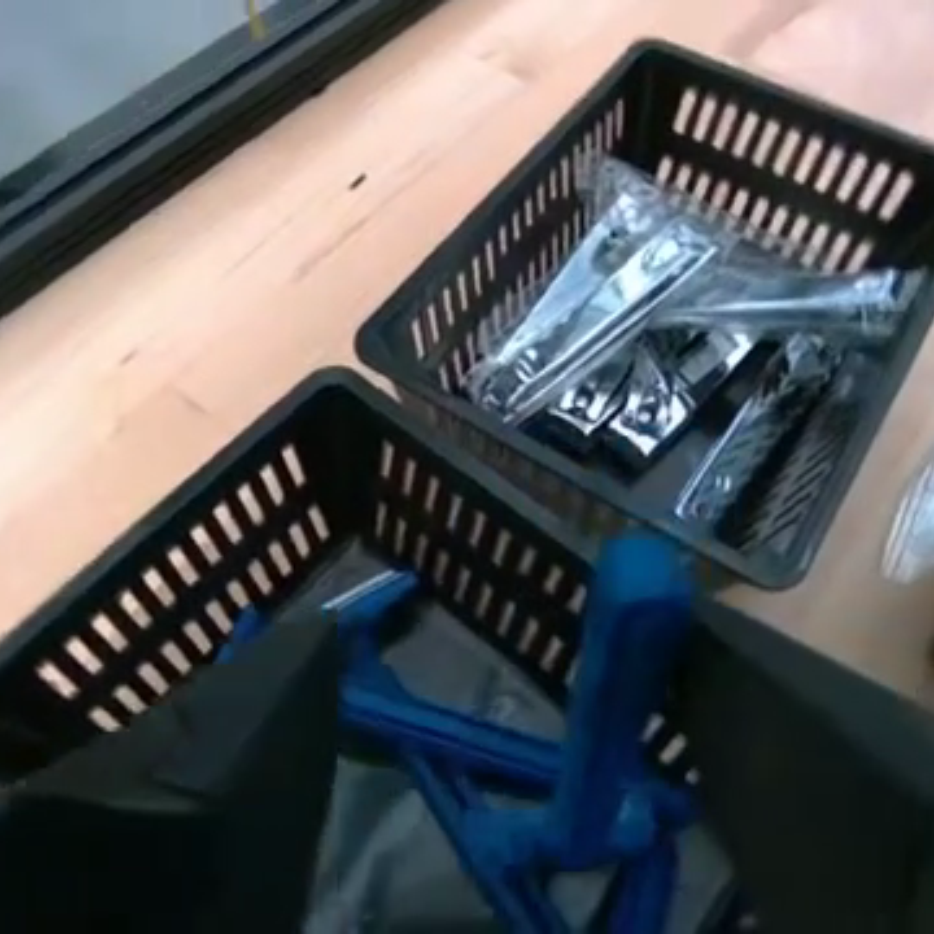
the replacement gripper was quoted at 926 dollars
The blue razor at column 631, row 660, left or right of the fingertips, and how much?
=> 1.3 cm to the right or so.
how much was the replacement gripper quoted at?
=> 926 dollars
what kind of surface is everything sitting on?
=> a light wooden surface
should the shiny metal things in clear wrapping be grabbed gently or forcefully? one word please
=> gently
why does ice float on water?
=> ice is less dense than liquid water because its molecules spread out into an open crystal structure when it freezes.
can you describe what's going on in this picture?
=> two black slotted baskets sit next to each other, seen from above. one holds shiny metal items, some in clear plastic, and the other holds several blue plastic items. dark gripper fingers are reaching in over the basket of blue items.
